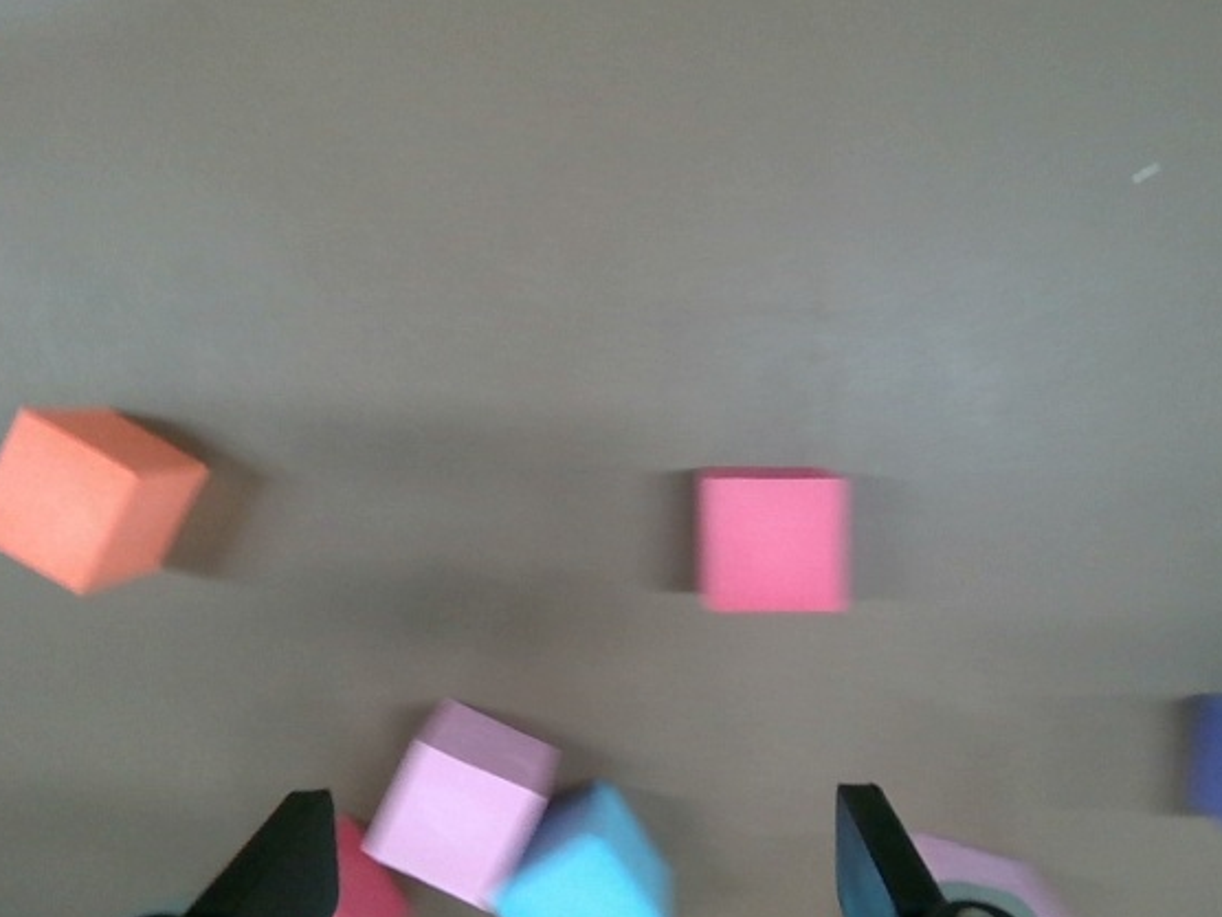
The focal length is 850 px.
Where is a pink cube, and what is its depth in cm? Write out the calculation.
Location: (469, 794)
Opposite edges: (426, 881), (503, 723)
Size in pixels = √((503 − 426)² + (881 − 723)²) = 176 px
Real size ≈ 8.0 cm
Distance from the camera = focal length × real size ÷ size in pixels = 850 × 8.0 ÷ 176 = 38.6 cm
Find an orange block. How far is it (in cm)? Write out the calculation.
Location: (89, 498)
Opposite edges: (46, 575), (126, 418)
Size in pixels = √((126 − 46)² + (575 − 418)²) = 176 px
Real size ≈ 8.4 cm
Distance from the camera = focal length × real size ÷ size in pixels = 850 × 8.4 ÷ 176 = 40.6 cm
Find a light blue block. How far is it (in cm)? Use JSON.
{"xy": [585, 904], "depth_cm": 39.3}
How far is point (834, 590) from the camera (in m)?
0.374
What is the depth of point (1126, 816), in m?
0.441
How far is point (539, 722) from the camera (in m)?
0.446
